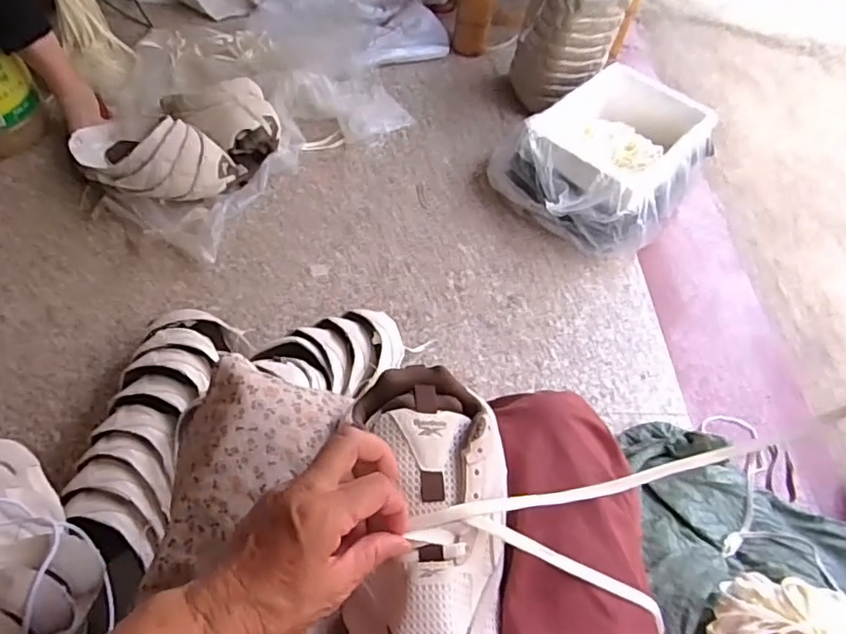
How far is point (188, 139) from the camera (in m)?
1.08
